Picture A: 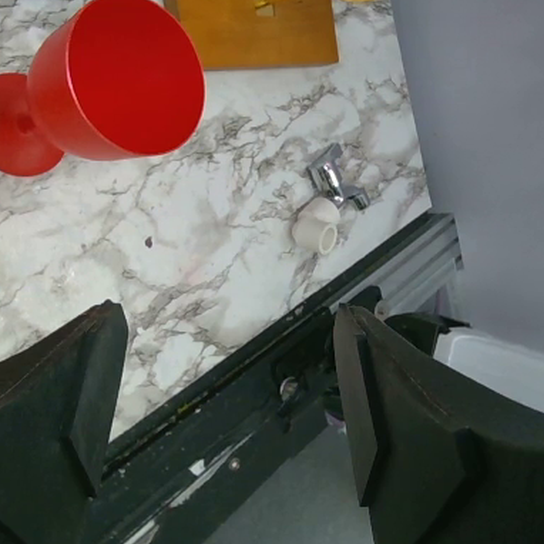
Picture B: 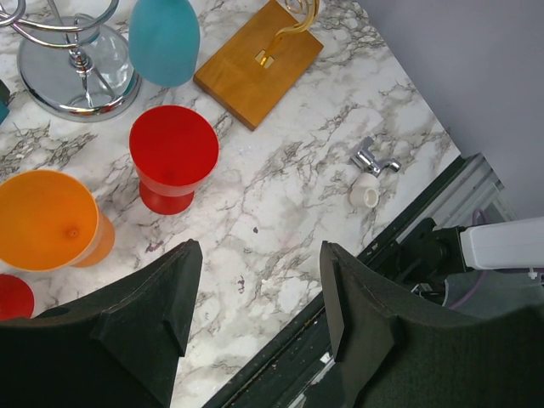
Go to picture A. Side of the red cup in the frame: left.
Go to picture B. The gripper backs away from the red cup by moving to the right.
